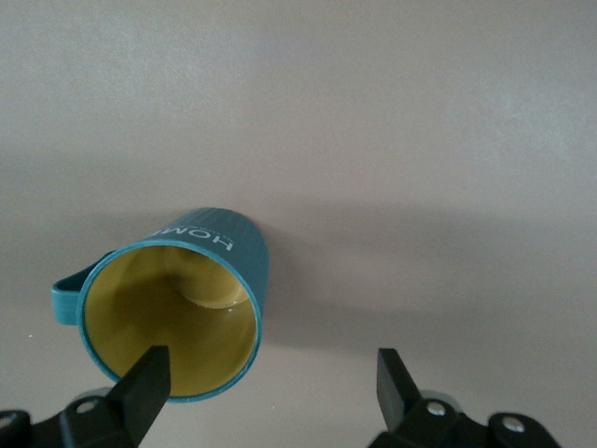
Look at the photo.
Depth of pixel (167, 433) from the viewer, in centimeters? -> 28.7 centimeters
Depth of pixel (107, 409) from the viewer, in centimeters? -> 10.6 centimeters
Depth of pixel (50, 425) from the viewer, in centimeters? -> 10.4 centimeters
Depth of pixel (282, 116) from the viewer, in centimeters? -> 23.2 centimeters
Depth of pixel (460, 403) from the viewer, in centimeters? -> 28.2 centimeters
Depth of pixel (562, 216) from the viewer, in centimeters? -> 24.8 centimeters
